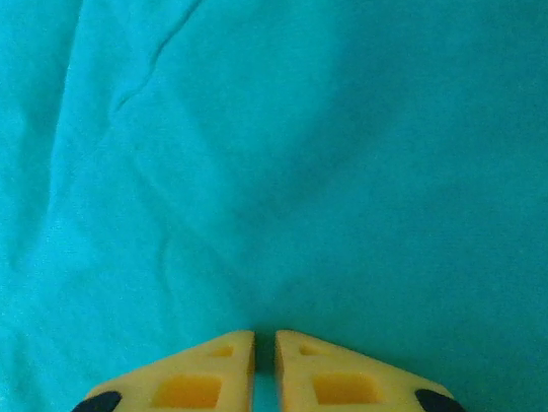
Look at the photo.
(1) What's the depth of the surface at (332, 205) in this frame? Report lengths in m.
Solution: about 0.080 m
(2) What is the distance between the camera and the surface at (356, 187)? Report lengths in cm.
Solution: about 7.7 cm
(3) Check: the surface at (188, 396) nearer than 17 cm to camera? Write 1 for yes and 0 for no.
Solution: 1
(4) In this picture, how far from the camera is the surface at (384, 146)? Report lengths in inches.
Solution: about 2.9 in
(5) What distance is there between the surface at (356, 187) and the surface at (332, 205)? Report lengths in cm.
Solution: about 0.6 cm
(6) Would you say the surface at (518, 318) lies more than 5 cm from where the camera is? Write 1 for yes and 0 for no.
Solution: 1
